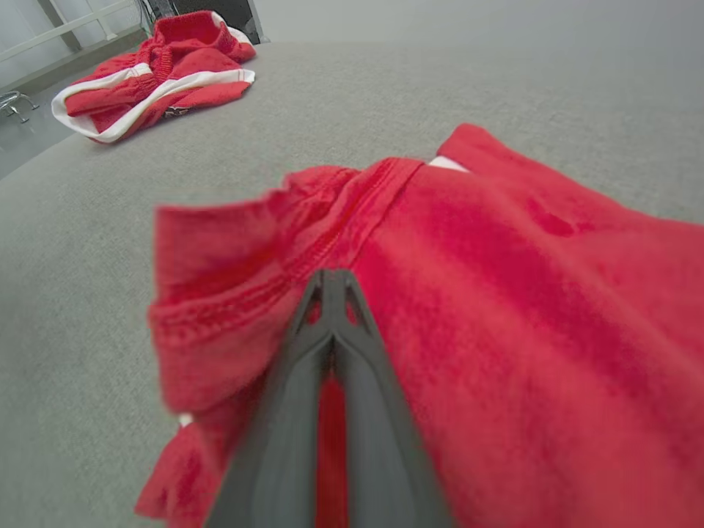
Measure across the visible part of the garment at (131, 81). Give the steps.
Real size: about 22.2 cm
Edge pixels: (52, 109), (248, 41)
Size in the image = sqrt((248 - 52)^2 + (109 - 41)^2) = 207 px
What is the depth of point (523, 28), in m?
0.536
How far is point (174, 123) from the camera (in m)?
0.324
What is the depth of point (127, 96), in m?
0.315
